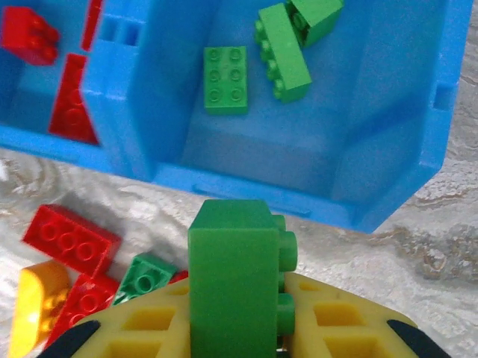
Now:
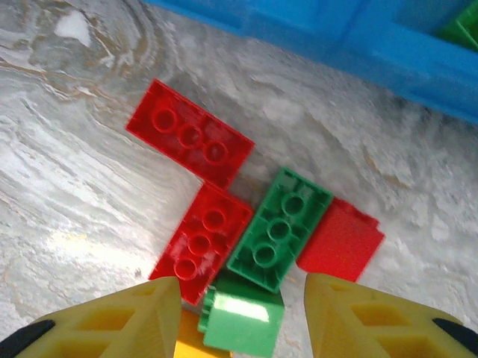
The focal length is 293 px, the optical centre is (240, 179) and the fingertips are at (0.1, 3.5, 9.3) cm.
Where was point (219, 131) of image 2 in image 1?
[88, 235]
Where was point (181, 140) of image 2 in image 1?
[61, 245]
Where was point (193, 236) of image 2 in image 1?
[74, 316]
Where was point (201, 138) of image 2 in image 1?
[76, 242]
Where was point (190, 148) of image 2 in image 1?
[67, 251]
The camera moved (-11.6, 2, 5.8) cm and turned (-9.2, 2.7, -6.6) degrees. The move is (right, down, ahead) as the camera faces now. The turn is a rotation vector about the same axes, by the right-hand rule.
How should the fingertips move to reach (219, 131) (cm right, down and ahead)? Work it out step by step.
Same point in image 1: (88, 235)
Lens distortion: small
Without the rotation = (88, 235) rotated by (9.2, -2.7, 6.6) degrees = (69, 169)
Shift in x = 69 - 219 = -150 px
Pixels from centre = 69 - 240 = -171 px
Depth = (focal length * move right - pixels from centre * move ahead) / shift = (293 * (-11.6) - (-171) * 5.8) / (-150) = (-3398.8 - (-991.8)) / (-150) = -2407 / (-150) = 16.0 cm
Right of the camera = (x - centre x) * depth / focal length = (219 - 240) * 16.0 / 293 = -1.1 cm
Down from the camera = (y - centre y) * depth / focal length = (131 - 179) * 16.0 / 293 = -2.6 cm
From the fingertips = (right, down, depth) - fingertips = (-1.1, -2.6, 16.0) - (0.1, 3.5, 9.3) = (-1.2, -6.1, 6.7) cm
If I closed now, would that point be between the fingertips? no
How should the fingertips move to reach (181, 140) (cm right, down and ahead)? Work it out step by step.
Same point in image 1: (61, 245)
Lens distortion: small
Without the rotation = (61, 245) rotated by (9.2, -2.7, 6.6) degrees = (41, 176)
Shift in x = 41 - 181 = -140 px
Pixels from centre = 41 - 240 = -199 px
Depth = (focal length * move right - pixels from centre * move ahead) / shift = (293 * (-11.6) - (-199) * 5.8) / (-140) = (-3398.8 - (-1154.2)) / (-140) = -2244.6 / (-140) = 16.0 cm
Right of the camera = (x - centre x) * depth / focal length = (181 - 240) * 16.0 / 293 = -3.2 cm
Down from the camera = (y - centre y) * depth / focal length = (140 - 179) * 16.0 / 293 = -2.1 cm
From the fingertips = (right, down, depth) - fingertips = (-3.2, -2.1, 16.0) - (0.1, 3.5, 9.3) = (-3.3, -5.6, 6.7) cm
If I closed now, would that point be between the fingertips? no
